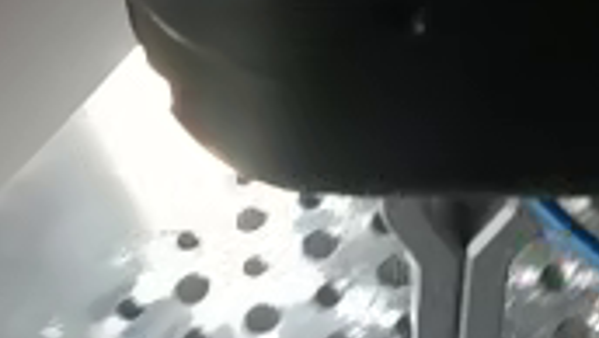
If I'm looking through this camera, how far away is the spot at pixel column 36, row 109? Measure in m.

Its depth is about 1.552 metres.

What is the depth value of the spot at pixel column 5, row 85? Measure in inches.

63.9 inches.

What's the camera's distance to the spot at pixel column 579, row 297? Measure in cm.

Estimated at 18.7 centimetres.

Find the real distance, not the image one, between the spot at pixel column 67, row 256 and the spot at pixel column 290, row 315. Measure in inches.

Roughly 2.5 inches in a straight line.

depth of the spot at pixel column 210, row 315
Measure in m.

Depth: 0.215 metres.

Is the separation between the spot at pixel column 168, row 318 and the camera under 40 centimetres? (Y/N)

Y.

